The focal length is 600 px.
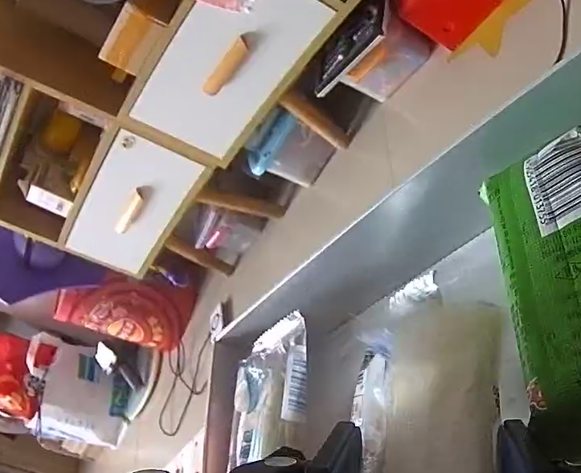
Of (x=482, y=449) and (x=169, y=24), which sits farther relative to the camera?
(x=169, y=24)

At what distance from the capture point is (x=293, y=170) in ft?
3.895

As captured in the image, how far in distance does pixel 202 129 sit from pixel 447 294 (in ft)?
2.932

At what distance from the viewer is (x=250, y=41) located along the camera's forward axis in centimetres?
94.1

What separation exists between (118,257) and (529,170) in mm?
1237

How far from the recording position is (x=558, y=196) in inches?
5.87

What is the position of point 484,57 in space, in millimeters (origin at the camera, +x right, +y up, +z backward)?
(286, 280, -859)

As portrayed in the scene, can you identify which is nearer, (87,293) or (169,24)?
(169,24)

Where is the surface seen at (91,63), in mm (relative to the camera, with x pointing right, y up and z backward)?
(-393, 330, -1080)

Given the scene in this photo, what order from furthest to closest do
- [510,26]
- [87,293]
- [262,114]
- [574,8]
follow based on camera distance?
[87,293]
[262,114]
[510,26]
[574,8]

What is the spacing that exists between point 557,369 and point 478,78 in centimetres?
80.3

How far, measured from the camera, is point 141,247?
4.237ft

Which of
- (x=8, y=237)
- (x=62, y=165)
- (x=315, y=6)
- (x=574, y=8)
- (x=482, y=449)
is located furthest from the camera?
(x=8, y=237)

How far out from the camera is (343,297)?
27.2 cm

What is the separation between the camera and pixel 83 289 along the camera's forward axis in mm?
1465

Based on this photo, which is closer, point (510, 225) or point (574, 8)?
point (510, 225)

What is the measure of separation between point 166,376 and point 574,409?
1567 millimetres

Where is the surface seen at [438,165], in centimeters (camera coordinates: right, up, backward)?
(5.2, 2.6, -20.9)

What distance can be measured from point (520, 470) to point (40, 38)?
1162 millimetres

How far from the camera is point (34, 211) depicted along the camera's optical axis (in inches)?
49.63

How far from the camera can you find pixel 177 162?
44.32 inches

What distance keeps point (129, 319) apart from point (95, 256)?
0.917 ft

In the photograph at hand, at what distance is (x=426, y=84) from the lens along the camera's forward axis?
0.972 meters
